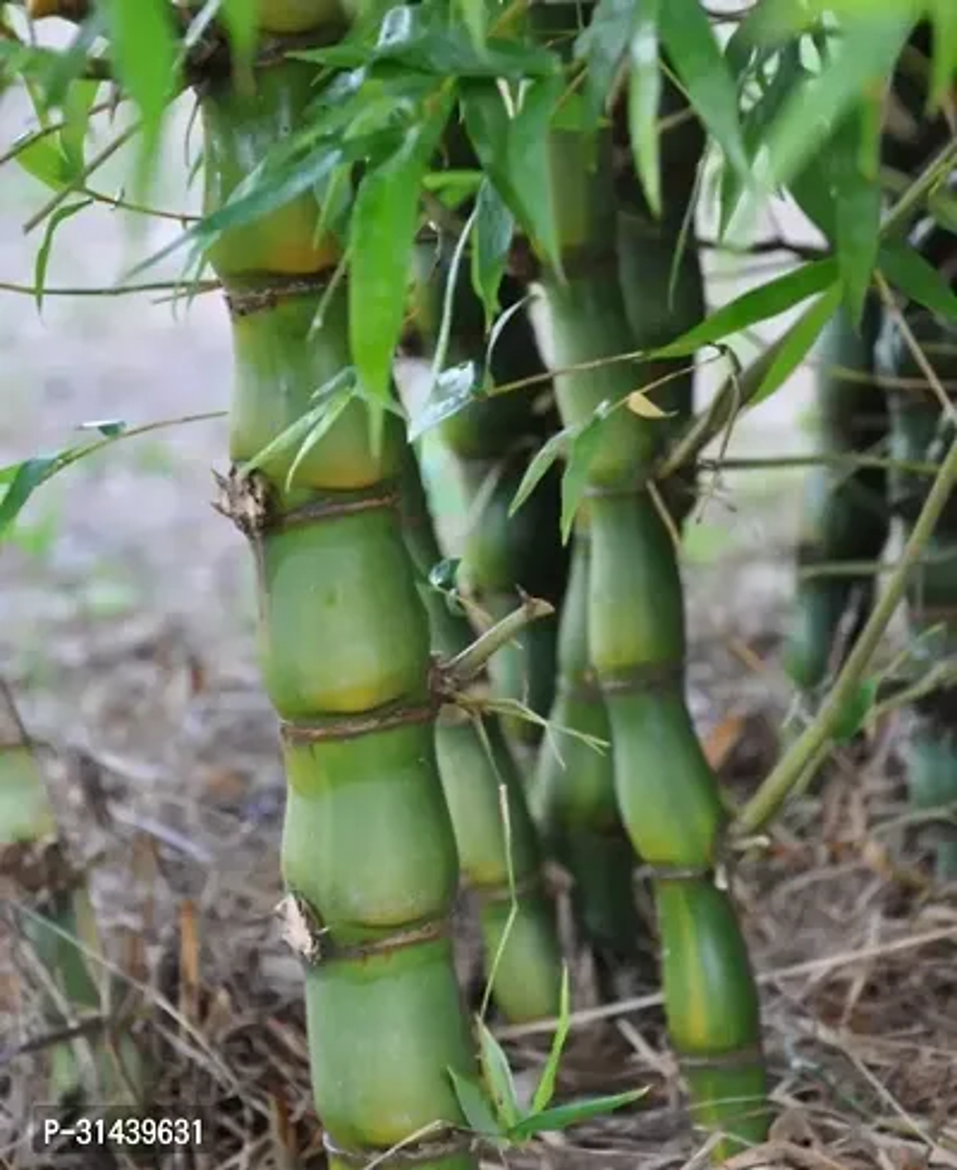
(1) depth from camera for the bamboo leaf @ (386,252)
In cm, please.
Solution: I'd say 85.4 centimeters.
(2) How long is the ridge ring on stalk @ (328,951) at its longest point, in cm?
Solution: I'd say 6.4 centimeters.
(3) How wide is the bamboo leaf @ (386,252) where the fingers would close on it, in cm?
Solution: Maybe 1.9 centimeters.
